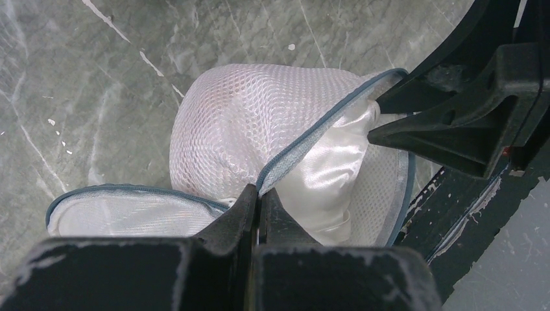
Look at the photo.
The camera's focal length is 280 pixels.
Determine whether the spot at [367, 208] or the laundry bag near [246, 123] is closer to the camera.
It looks like the laundry bag near [246, 123] is nearer.
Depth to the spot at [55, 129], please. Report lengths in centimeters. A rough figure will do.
25 centimeters.
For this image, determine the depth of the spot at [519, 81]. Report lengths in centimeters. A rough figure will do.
10 centimeters from the camera.
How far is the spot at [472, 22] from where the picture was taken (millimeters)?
Maybe 144 millimeters.
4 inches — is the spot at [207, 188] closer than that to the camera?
no
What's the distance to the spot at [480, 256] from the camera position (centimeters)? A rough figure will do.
I'd say 34 centimeters.
